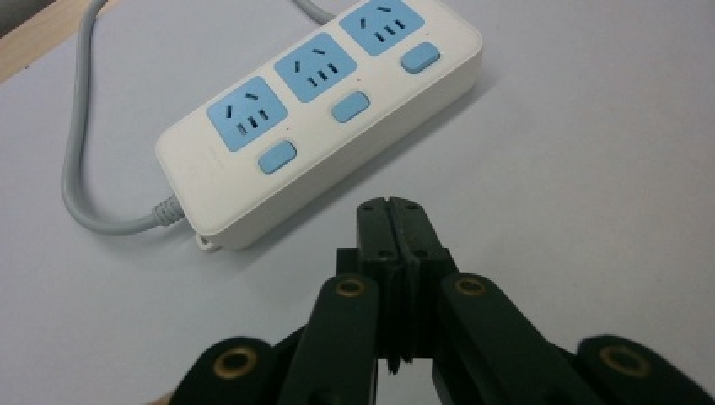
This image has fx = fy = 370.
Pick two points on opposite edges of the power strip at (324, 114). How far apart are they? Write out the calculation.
Real size ≈ 7.3 cm
Edges: (281, 53), (360, 165)
Apparent size = √((360 - 281)² + (165 - 53)²) = 137 px
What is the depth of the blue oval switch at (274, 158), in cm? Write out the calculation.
Real size ≈ 1.8 cm
Edges: (260, 168), (293, 146)
Apparent size = √((293 - 260)² + (168 - 146)²) = 40 px
Distance from the camera = focal length · real size / apparent size = 370 · 1.8 / 40 = 16.6 cm
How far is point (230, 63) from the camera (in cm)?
24.0
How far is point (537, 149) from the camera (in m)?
0.184
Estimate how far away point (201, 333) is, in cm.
17.7
